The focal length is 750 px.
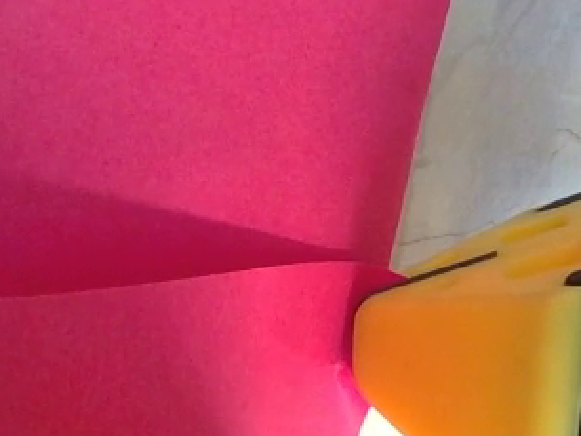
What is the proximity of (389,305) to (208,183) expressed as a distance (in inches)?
1.29

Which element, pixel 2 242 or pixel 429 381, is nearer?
pixel 2 242

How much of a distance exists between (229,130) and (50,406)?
0.127ft

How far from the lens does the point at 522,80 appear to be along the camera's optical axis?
0.467 ft

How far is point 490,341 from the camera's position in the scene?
0.090 m

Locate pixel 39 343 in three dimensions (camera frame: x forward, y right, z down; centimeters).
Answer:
(7.8, -2.7, 1.3)

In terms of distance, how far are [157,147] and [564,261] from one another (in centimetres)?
5.3

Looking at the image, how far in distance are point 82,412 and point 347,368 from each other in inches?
1.89

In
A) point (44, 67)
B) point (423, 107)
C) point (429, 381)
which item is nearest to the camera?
point (44, 67)

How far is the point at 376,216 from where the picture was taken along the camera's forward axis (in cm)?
11.6

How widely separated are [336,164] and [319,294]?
19mm

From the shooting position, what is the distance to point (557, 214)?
0.119 metres

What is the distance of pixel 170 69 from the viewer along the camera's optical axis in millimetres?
85

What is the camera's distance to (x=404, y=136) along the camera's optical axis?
117 millimetres

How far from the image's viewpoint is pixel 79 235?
8.0cm

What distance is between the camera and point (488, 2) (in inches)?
5.05

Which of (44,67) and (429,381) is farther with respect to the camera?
(429,381)

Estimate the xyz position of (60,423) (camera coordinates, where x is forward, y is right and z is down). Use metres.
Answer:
(0.082, -0.026, 0.023)

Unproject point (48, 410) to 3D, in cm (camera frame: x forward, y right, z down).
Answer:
(8.0, -2.7, 2.1)

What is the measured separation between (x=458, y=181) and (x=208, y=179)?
0.058 meters

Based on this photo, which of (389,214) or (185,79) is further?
(389,214)

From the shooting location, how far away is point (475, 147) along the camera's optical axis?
136 mm

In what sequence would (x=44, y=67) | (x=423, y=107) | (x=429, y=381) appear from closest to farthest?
1. (x=44, y=67)
2. (x=429, y=381)
3. (x=423, y=107)
